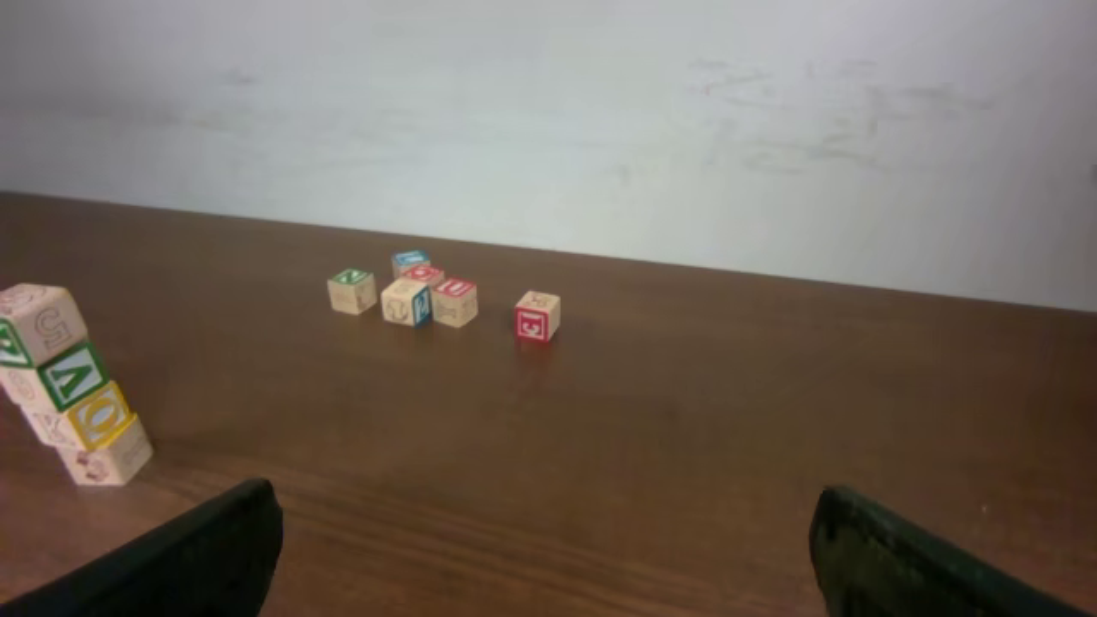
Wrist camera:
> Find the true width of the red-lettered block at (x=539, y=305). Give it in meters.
about 0.038 m
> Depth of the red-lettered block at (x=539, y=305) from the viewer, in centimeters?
about 47.2 cm
